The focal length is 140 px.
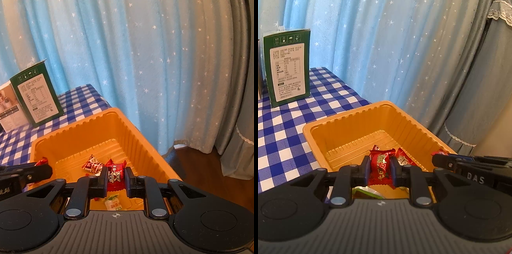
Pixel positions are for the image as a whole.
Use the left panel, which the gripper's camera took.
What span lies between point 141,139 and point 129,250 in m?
0.203

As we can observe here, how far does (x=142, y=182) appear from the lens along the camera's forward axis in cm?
9.6

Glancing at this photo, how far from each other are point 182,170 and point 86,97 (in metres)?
0.930

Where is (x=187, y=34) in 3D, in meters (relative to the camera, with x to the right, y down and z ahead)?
(0.352, -0.527, 0.659)

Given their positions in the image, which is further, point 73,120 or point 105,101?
point 105,101

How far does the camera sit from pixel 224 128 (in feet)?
3.249

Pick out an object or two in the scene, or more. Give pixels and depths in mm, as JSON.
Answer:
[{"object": "red-and-white candy", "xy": [93, 166], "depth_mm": 265}, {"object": "green packet", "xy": [113, 204], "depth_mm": 205}]

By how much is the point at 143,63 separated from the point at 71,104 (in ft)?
1.392

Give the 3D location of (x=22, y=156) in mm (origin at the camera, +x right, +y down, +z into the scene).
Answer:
(-303, 82, 339)

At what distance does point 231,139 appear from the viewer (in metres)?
0.909

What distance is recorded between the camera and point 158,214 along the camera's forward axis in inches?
2.12

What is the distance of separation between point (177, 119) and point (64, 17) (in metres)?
0.962

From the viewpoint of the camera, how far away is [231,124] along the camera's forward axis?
2.951 ft

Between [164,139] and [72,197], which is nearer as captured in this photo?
[72,197]

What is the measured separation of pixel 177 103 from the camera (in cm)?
91.5

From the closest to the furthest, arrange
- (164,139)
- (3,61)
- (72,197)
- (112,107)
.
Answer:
1. (72,197)
2. (112,107)
3. (3,61)
4. (164,139)

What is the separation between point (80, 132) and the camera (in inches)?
12.29

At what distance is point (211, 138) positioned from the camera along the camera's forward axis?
104.7 cm
